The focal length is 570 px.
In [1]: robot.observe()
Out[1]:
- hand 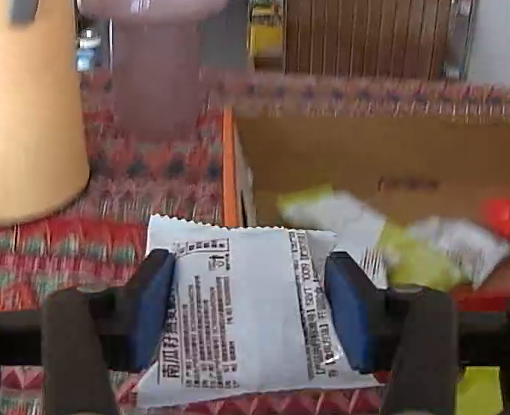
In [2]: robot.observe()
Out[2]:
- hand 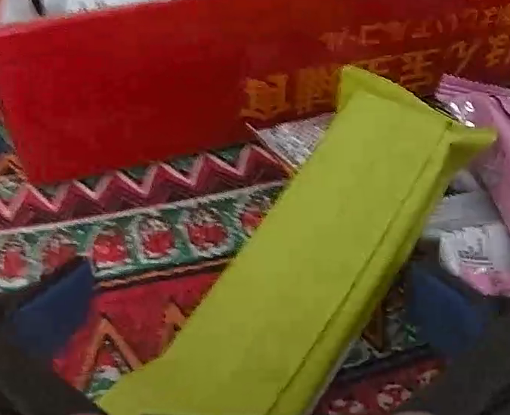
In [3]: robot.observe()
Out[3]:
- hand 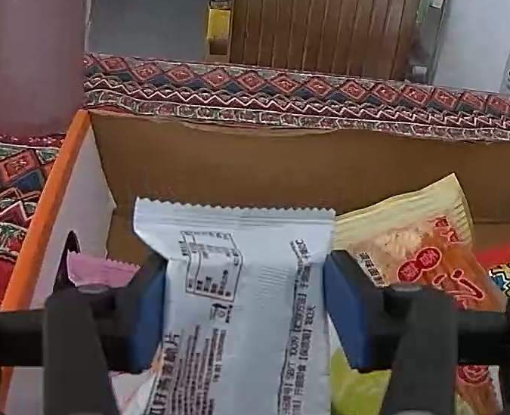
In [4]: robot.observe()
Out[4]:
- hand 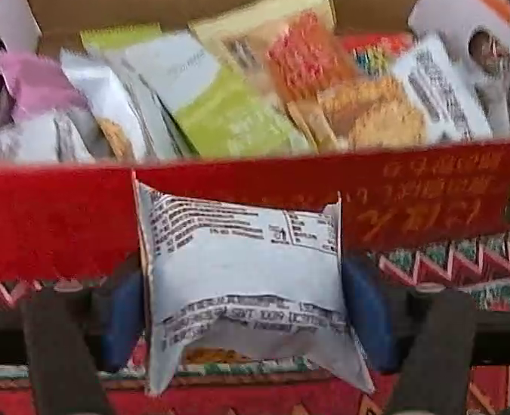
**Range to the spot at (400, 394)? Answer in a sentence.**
The camera depth at the spot at (400, 394) is 72 mm.

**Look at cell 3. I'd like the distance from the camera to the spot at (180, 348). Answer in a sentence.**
The range from the camera to the spot at (180, 348) is 143 mm.

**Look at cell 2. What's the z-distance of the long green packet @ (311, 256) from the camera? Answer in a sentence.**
The camera's distance to the long green packet @ (311, 256) comes out to 142 mm.

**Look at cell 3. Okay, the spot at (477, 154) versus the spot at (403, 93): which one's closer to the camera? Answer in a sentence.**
Of the spot at (403, 93) and the spot at (477, 154), the one nearer the lens is the spot at (477, 154).

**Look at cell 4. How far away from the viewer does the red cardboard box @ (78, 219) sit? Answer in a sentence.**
The camera's distance to the red cardboard box @ (78, 219) comes out to 205 mm.

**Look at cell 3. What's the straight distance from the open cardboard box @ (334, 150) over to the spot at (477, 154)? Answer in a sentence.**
The actual distance between the open cardboard box @ (334, 150) and the spot at (477, 154) is close to 96 mm.

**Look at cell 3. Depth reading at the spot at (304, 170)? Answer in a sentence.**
The spot at (304, 170) appears at a camera distance of 336 mm.

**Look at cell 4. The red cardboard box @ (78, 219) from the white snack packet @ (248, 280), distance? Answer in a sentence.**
The vector from the red cardboard box @ (78, 219) to the white snack packet @ (248, 280) has a length of 99 mm.

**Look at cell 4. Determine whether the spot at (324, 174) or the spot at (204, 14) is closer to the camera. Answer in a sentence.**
When the spot at (324, 174) and the spot at (204, 14) are compared by distance to the camera, the closer is the spot at (324, 174).

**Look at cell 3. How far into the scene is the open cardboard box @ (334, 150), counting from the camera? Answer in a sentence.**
From where the picture was taken, the open cardboard box @ (334, 150) is about 330 mm away.

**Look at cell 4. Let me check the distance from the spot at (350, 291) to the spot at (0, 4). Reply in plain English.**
Straight-line distance, the spot at (350, 291) to the spot at (0, 4): 274 mm.

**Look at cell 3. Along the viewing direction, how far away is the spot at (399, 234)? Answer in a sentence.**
From the lens, the spot at (399, 234) is about 295 mm away.

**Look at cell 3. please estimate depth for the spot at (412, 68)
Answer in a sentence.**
The spot at (412, 68) lies at roughly 2050 mm from the camera.

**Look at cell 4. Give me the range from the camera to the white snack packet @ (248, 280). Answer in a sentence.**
From the look of it, the white snack packet @ (248, 280) is 131 mm from the camera.

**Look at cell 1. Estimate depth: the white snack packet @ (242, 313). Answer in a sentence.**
The white snack packet @ (242, 313) is at a depth of 135 mm.

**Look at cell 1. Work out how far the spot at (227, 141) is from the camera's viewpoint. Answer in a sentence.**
The spot at (227, 141) has a depth from the camera of 396 mm.

